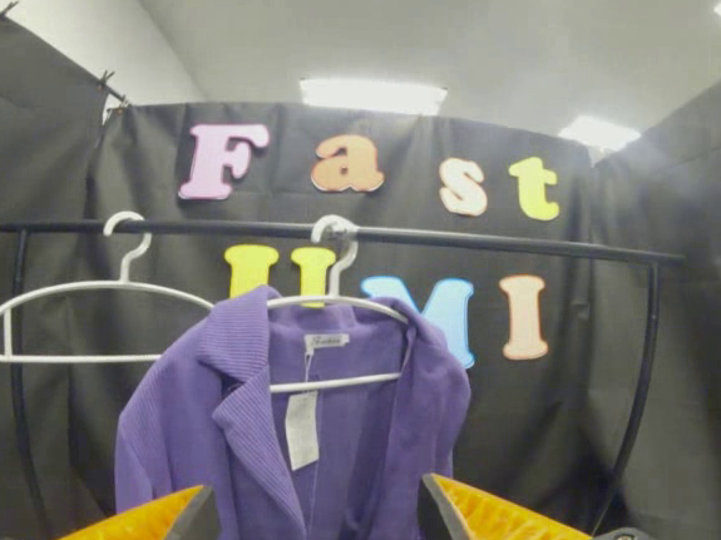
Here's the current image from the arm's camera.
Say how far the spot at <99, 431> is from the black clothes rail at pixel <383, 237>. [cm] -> Around 130.5 cm
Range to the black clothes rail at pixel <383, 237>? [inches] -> Around 17.8 in
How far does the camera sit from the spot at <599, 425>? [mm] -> Around 1007 mm
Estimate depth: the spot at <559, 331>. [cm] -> Around 108.4 cm
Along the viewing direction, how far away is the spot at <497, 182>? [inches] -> Around 47.7 in
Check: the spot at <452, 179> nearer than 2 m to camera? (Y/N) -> Y
